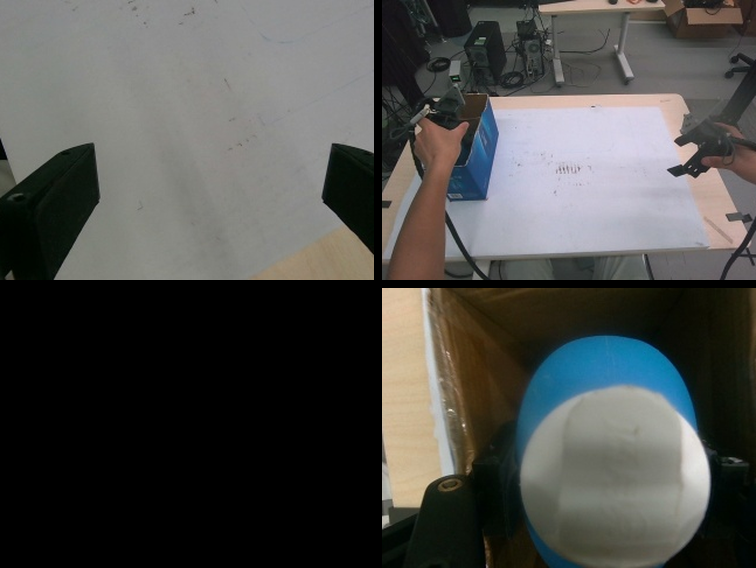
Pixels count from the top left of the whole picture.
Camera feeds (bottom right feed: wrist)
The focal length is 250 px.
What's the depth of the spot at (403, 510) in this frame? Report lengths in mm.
Maybe 304 mm.
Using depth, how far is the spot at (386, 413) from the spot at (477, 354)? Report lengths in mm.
~260 mm
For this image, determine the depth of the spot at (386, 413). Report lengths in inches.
Close to 11.7 in.
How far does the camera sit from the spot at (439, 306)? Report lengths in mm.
About 83 mm.
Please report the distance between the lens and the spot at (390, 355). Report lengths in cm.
I'd estimate 29.1 cm.
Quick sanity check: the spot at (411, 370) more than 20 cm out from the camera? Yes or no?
yes
